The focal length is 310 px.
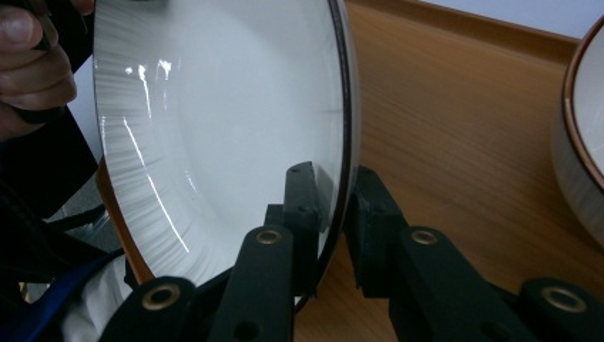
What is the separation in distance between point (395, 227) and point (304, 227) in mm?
22

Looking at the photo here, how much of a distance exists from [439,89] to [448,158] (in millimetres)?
46

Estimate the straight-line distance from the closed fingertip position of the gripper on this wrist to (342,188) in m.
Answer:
0.029

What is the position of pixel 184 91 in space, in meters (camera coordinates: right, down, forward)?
(-0.072, -0.049, 0.190)

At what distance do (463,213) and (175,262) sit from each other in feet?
0.535

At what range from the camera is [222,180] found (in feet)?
0.590

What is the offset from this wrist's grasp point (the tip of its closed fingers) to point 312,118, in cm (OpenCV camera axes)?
(-0.5, -2.6, 0.3)

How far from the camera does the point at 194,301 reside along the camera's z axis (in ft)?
0.183

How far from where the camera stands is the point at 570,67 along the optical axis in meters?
0.093

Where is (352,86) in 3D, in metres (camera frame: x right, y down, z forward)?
(0.013, -0.021, 0.077)

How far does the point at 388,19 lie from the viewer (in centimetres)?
22.2

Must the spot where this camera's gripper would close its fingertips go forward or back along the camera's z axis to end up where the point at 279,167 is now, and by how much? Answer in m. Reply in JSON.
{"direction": "forward", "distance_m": 0.031}

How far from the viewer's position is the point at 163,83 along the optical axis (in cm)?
19.8

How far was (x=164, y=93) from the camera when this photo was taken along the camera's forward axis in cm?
19.9

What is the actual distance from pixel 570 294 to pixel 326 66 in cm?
8.1

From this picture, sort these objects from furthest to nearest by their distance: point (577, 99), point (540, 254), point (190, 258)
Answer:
point (190, 258)
point (540, 254)
point (577, 99)

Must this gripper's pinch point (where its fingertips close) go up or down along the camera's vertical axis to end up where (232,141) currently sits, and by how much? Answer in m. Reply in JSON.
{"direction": "up", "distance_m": 0.022}

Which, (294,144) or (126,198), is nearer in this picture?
(294,144)

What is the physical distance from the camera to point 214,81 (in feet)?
0.567

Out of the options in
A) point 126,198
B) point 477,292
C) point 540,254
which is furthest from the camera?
point 126,198

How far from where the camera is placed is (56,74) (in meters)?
0.188

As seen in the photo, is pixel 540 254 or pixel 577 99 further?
pixel 540 254

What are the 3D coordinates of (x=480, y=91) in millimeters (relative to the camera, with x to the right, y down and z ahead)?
(99, -43, 170)

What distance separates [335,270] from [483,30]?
0.163 m

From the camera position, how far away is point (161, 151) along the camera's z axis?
0.204 metres

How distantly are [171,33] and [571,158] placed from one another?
0.199m
